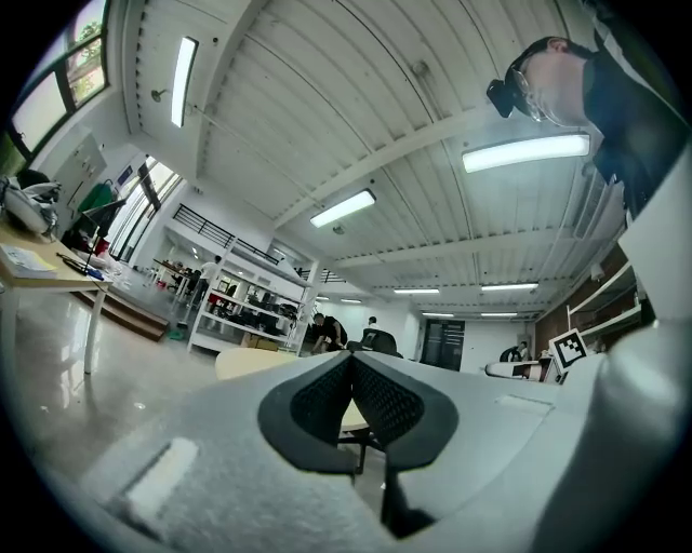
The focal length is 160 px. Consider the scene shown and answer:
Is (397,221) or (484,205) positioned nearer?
(484,205)

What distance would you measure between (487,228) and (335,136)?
93.62 inches

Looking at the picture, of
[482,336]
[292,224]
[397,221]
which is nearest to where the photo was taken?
[397,221]

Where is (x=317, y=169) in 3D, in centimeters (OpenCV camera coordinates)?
(-38.0, -136.0, 188.9)

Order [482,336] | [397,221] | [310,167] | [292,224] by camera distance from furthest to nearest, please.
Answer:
1. [482,336]
2. [292,224]
3. [397,221]
4. [310,167]

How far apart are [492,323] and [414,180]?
6094mm

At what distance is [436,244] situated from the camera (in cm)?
265.4

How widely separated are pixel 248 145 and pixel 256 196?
1096mm

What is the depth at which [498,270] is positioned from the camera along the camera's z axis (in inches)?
105.46

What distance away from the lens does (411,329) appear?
538.7 cm

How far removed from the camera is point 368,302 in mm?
5927

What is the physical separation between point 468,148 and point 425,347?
6.524 metres

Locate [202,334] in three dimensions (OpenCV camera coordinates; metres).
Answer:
(-2.631, 1.117, 2.307)

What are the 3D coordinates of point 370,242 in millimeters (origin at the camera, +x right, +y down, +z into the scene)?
(474, -623, 3210)

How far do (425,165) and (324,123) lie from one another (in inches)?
45.12

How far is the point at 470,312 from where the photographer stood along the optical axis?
4.720 meters

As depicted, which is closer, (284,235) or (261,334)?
(261,334)

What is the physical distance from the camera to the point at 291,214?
107.03 inches

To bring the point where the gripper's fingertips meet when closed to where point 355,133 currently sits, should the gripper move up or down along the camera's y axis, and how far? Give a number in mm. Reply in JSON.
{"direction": "up", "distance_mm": 1482}

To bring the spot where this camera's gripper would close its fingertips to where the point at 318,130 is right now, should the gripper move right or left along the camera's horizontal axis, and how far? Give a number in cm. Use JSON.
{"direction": "left", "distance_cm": 30.8}

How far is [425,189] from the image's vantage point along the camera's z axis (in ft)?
5.772

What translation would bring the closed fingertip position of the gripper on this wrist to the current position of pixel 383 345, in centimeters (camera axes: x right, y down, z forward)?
(25.6, 46.6, 99.6)

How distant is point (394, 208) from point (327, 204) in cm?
105.2

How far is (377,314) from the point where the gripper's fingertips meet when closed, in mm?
5884

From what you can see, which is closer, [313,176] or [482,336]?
[313,176]

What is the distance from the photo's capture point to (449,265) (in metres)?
3.112

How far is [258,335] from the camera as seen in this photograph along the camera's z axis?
2.592 m
